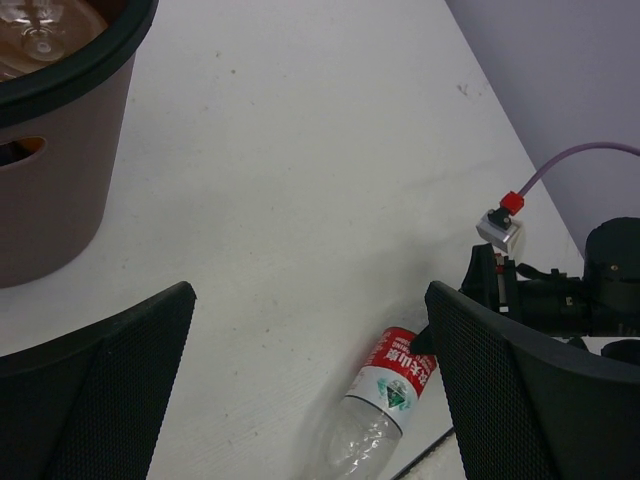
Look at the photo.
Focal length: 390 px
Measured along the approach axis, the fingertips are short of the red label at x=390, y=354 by 9.6 cm.
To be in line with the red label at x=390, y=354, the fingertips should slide 7.3 cm to the right.
